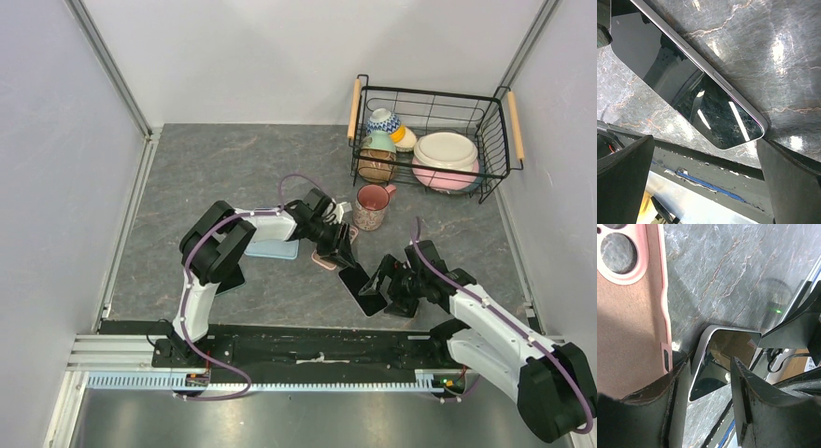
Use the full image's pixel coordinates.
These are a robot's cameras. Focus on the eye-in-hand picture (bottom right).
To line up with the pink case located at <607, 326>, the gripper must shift left.
